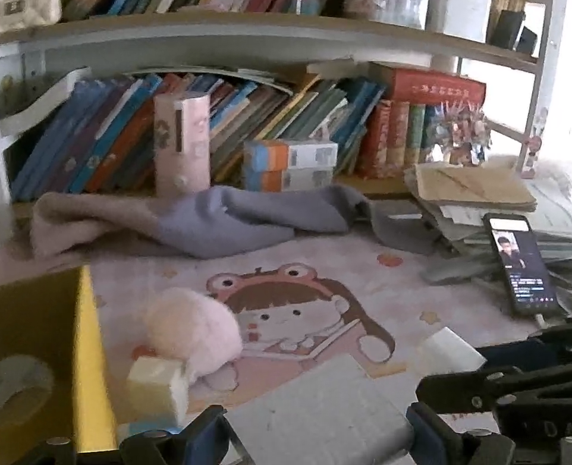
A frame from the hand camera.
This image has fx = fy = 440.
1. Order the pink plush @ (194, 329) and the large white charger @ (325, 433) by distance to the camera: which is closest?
the large white charger
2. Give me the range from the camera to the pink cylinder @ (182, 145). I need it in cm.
62.6 centimeters
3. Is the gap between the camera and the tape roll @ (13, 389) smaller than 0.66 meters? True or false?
true
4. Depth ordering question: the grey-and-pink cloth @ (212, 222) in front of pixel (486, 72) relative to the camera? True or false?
true
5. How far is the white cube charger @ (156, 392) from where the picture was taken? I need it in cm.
32.0 centimeters
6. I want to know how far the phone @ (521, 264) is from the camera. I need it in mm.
536 millimeters
